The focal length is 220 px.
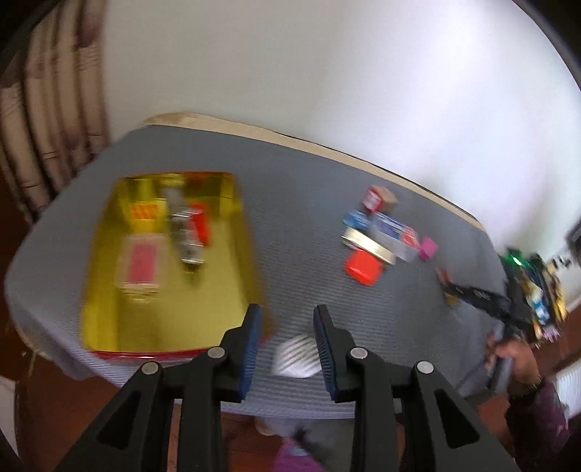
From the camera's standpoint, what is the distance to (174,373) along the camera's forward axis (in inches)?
2.67

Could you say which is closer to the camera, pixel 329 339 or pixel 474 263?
pixel 329 339

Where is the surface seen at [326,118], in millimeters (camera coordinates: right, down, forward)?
(101, -336, 495)

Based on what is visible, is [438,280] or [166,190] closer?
[166,190]

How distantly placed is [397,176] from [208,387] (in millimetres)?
678

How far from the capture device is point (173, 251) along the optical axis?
0.819 ft

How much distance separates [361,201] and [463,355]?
350 mm

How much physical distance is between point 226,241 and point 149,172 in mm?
218

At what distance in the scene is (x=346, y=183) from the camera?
1.455 feet

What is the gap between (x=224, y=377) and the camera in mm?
69

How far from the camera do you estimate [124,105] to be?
45.3cm

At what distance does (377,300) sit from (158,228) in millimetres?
299

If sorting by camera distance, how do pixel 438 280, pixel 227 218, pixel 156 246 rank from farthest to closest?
pixel 438 280 > pixel 227 218 > pixel 156 246

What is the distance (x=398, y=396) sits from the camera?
6.3 cm

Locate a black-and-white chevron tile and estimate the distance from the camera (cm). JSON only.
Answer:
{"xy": [296, 358], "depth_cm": 21.3}

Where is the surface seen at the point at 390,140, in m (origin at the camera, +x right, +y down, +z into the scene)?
(0.283, -0.298, 0.508)

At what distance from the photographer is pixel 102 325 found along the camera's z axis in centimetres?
15.9

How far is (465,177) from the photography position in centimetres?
52.7
